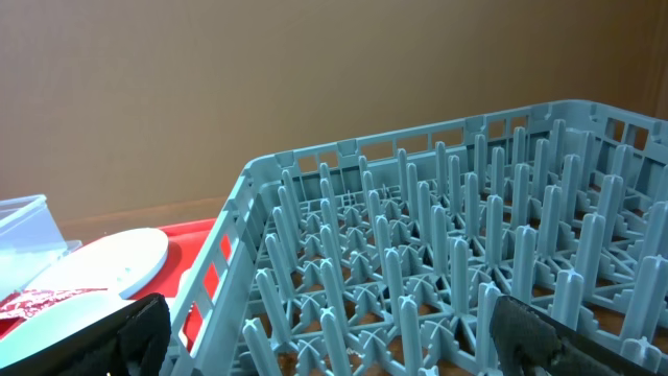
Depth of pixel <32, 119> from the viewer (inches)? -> Approximately 24.1 inches.
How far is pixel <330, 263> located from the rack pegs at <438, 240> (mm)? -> Close to 106 millimetres.
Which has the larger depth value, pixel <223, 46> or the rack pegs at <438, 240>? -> Probably pixel <223, 46>.
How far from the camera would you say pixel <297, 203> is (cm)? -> Approximately 49.0 centimetres.
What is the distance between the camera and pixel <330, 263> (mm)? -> That's 328 millimetres.
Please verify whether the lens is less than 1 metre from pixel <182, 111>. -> Yes
